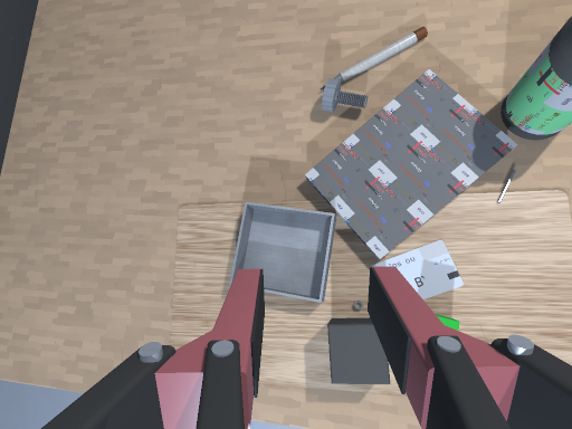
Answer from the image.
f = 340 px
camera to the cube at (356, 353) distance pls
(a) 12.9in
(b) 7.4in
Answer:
(a) 12.9in
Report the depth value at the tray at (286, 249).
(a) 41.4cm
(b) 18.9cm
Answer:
(a) 41.4cm
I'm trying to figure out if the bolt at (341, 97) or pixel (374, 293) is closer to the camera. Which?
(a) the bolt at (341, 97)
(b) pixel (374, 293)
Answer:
(b) pixel (374, 293)
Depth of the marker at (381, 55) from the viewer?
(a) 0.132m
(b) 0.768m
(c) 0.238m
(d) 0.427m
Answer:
(d) 0.427m
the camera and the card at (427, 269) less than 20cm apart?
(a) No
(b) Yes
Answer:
(a) No
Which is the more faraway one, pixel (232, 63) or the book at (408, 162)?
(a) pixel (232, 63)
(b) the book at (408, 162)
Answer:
(a) pixel (232, 63)
